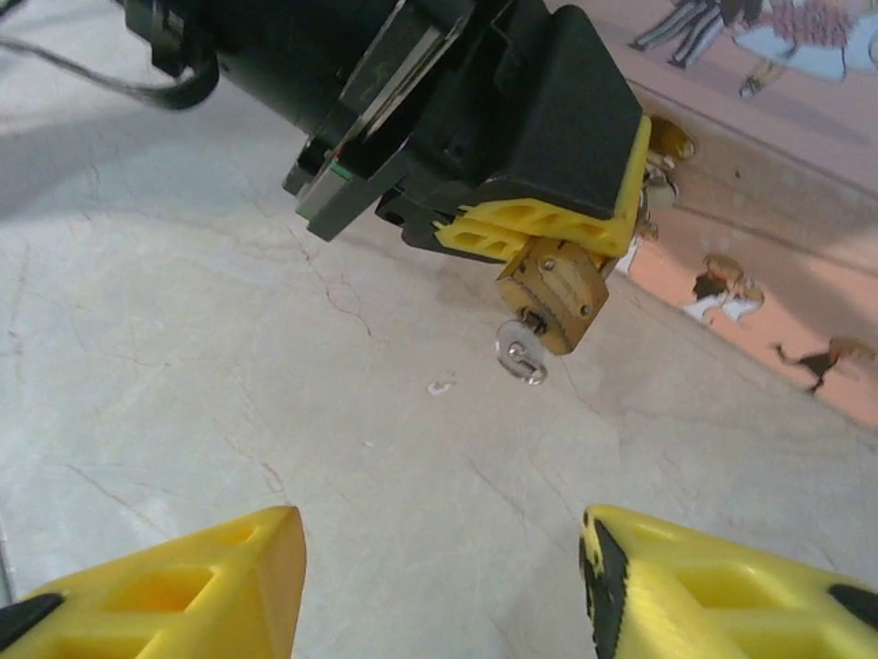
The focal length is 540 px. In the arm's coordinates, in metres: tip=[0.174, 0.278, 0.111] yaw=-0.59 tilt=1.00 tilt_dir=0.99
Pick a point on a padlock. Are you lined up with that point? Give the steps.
Padlock: pixel (553, 291)
Going straight down, the gripper lands at: (446, 593)
Error right in the picture ≈ 0.033 m
Error up in the picture ≈ 0.070 m
Picture right, in the arm's axes = (cos(yaw), sin(yaw)) = (cos(-0.59), sin(-0.59)) = (0.831, -0.556)
Picture up, in the arm's axes = (-sin(yaw), cos(yaw)) = (0.556, 0.831)
Move = error right × picture right + error up × picture up = 0.033 × (0.831, -0.556) + 0.070 × (0.556, 0.831) = (0.066, 0.040) m
New position = tip + move = (0.174, 0.278) + (0.066, 0.040) = (0.240, 0.318) m
Length of the move = √(0.066² + 0.040²) = 0.077 m
Lined up (within 0.02 m)? 0.077 ≥ 0.02, so no
